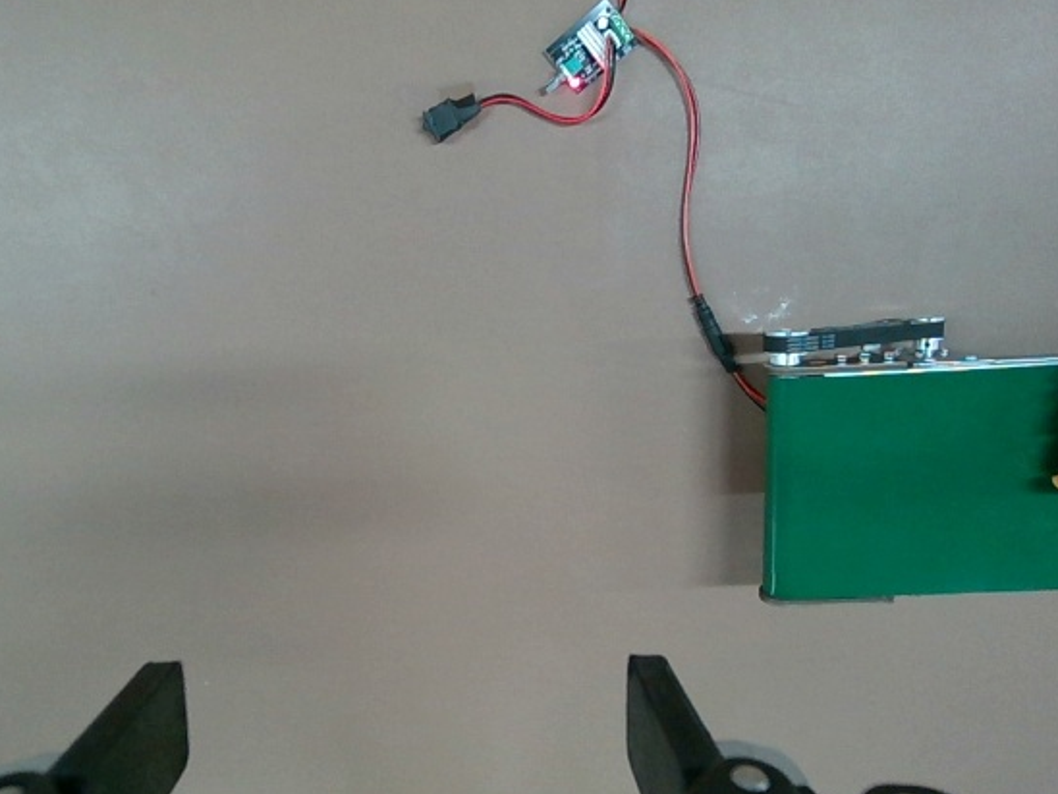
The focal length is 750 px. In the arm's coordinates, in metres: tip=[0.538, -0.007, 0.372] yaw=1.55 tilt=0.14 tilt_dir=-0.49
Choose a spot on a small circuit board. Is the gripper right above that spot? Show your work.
Small circuit board: pixel (578, 55)
Going straight down, the gripper lands at: (476, 367)
Error right in the image ≈ 0.071 m
Error up in the image ≈ 0.207 m
Image right, in the arm's axes = (cos(yaw), sin(yaw)) = (cos(1.55), sin(1.55)) = (0.021, 1.000)
Image up, in the arm's axes = (-sin(yaw), cos(yaw)) = (-1.000, 0.021)
Move = error right * image right + error up * image up = 0.071 * (0.021, 1.000) + 0.207 * (-1.000, 0.021) = (-0.206, 0.075) m
New position = tip + move = (0.538, -0.007) + (-0.206, 0.075) = (0.332, 0.068) m
Distance to move = sqrt((-0.206)^2 + 0.075^2) = 0.219 m
Lined up (within 0.02 m)? 0.219 >= 0.02, so no
